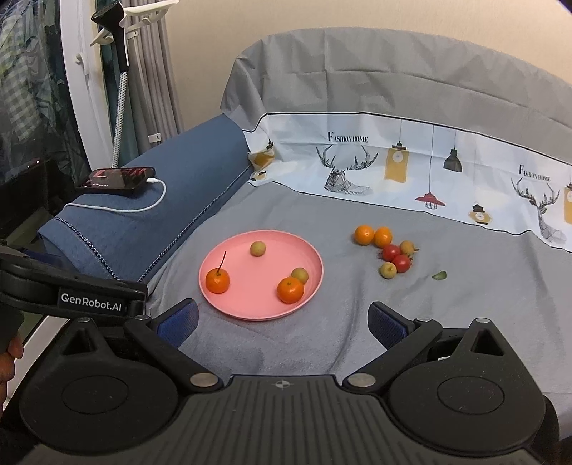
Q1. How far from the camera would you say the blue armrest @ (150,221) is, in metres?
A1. Approx. 0.406 m

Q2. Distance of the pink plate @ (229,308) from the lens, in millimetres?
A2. Approx. 383 mm

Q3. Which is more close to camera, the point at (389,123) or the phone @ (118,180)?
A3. The phone @ (118,180)

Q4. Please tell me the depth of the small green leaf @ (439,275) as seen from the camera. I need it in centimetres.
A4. Approx. 40.8 cm

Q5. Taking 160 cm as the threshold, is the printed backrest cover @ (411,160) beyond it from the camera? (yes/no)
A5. No

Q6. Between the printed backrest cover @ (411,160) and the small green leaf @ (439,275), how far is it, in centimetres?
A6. Approx. 38.7 cm

